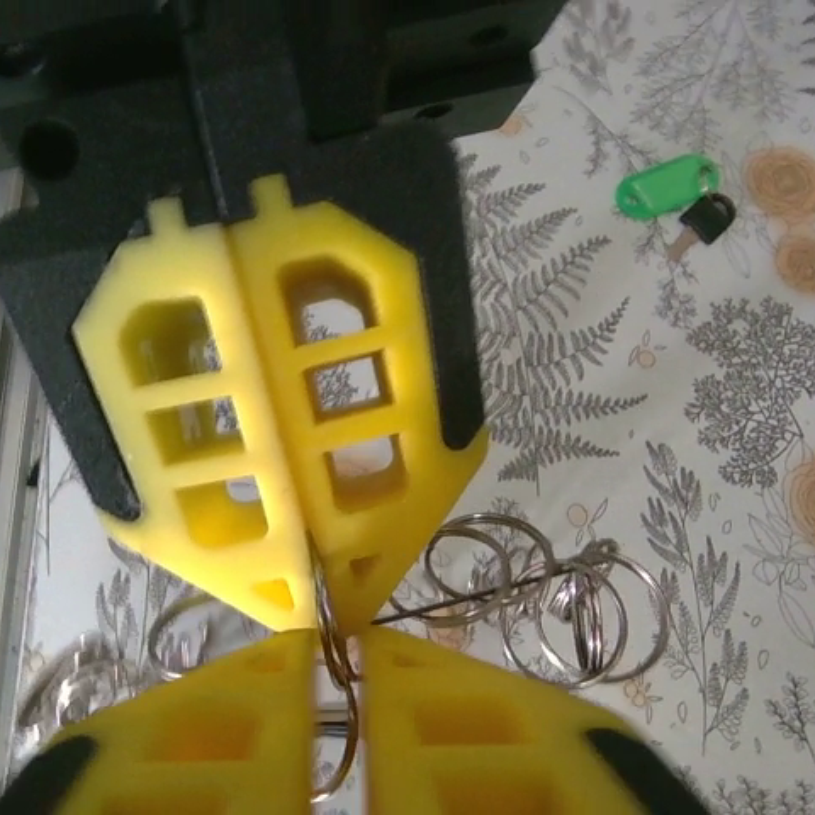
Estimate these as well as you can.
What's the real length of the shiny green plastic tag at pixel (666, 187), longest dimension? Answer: I make the shiny green plastic tag at pixel (666, 187) about 4.8 centimeters.
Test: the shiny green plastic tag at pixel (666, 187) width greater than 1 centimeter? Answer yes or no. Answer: yes
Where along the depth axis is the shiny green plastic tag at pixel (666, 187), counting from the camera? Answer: It's 29.1 centimeters away.
